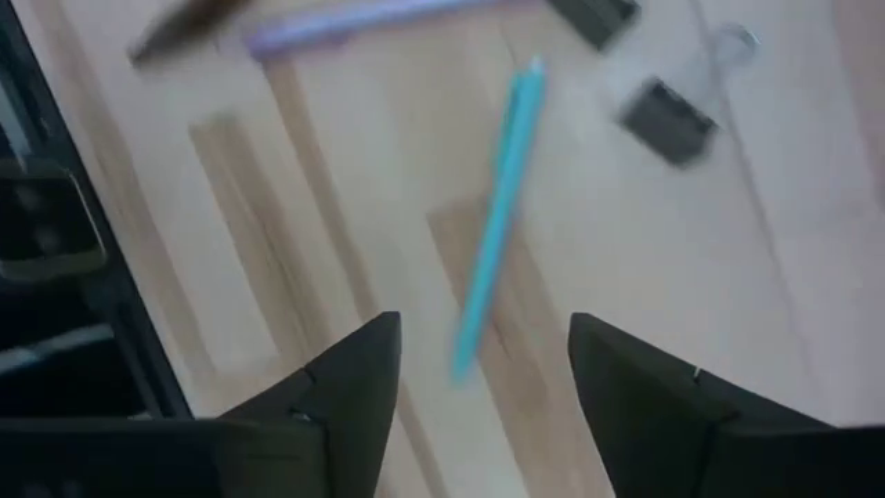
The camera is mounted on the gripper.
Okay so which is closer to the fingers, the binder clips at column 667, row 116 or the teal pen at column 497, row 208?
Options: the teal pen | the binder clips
the teal pen

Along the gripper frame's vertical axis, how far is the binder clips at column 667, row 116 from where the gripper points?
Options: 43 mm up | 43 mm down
43 mm up

